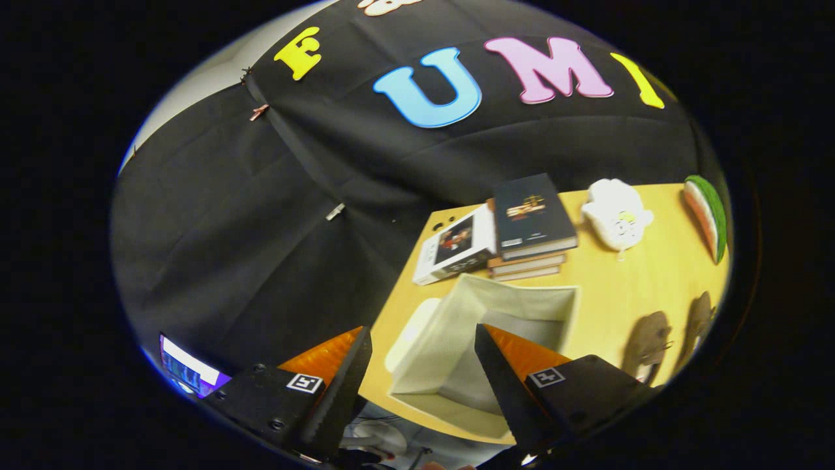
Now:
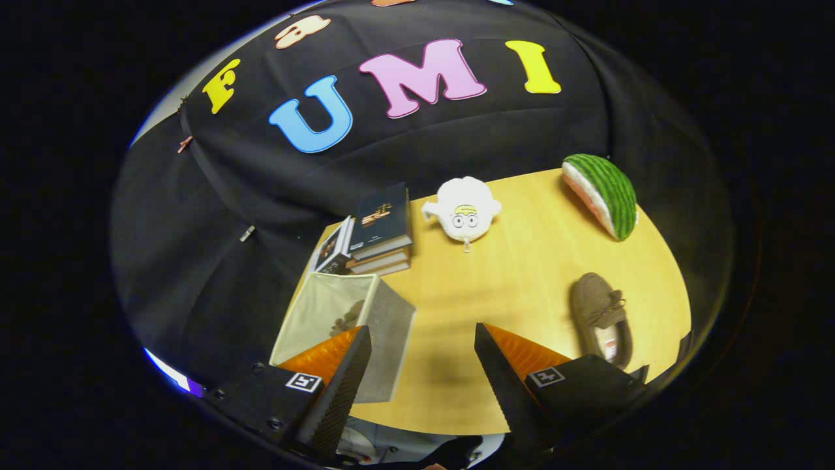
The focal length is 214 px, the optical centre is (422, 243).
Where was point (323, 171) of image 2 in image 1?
[439, 150]
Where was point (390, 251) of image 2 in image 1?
[550, 253]
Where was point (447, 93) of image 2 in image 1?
[580, 88]
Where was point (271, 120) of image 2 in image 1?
[377, 87]
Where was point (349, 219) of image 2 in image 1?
[485, 208]
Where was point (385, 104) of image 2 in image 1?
[518, 86]
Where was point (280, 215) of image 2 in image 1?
[377, 196]
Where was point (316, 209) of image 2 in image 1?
[422, 191]
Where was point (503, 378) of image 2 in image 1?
on the gripper
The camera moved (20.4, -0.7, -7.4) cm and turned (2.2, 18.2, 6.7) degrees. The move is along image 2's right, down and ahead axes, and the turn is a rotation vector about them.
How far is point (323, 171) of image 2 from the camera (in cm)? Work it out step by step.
In image 1: (439, 150)
Lens distortion: too large to triangulate
Estimated depth ≈ 75.2 cm
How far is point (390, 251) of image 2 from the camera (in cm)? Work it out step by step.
In image 1: (550, 253)
Lens distortion: too large to triangulate
Estimated depth ≈ 50.1 cm
